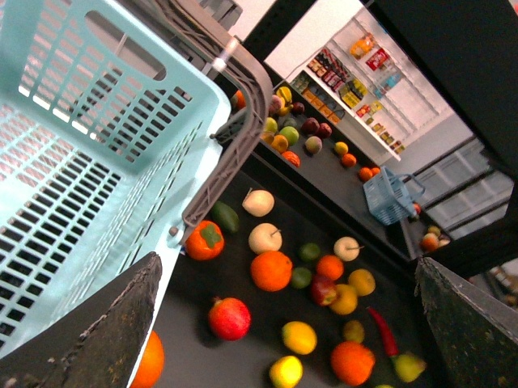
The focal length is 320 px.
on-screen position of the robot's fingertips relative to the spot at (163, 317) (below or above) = Above
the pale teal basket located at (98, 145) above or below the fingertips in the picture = Above
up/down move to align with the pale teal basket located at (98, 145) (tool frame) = Down: 9.4cm
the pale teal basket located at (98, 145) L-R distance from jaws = Left: 23.4cm
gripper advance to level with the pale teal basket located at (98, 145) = 35.1cm
